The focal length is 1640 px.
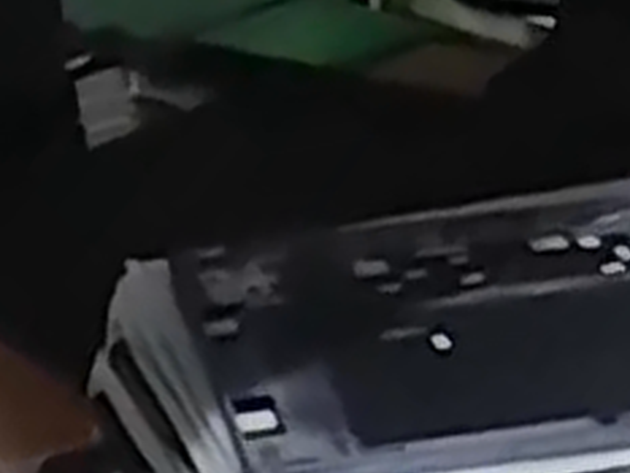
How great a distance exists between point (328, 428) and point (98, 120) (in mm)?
586

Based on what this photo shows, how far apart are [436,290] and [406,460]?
123 millimetres

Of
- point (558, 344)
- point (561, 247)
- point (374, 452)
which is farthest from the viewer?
point (561, 247)

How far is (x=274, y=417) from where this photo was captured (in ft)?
1.881

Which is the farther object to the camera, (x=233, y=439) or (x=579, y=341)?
(x=579, y=341)

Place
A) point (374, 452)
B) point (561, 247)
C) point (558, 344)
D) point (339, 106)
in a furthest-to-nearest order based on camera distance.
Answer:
point (339, 106) → point (561, 247) → point (558, 344) → point (374, 452)

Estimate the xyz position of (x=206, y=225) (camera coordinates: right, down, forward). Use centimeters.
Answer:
(-7.0, -0.7, 106.3)

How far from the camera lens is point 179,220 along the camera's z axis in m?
1.076

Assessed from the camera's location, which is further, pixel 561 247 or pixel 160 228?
pixel 160 228

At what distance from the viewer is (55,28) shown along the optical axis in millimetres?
1128

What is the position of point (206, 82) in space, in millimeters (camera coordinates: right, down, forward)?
(-70, -100, 1062)

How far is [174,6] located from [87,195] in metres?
0.504

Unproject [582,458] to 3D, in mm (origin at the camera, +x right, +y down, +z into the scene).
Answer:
(88, 73, 548)

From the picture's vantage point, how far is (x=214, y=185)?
3.500 feet

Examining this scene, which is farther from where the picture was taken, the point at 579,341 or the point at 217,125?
the point at 217,125

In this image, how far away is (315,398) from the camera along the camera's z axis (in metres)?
0.584

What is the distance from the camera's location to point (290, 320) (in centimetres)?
63.2

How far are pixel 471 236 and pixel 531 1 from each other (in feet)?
2.127

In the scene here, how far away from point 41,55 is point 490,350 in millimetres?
589

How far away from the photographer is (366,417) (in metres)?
0.573

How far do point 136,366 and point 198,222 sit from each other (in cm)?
42.9

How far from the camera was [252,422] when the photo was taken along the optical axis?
0.571m

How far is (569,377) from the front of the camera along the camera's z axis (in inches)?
23.36
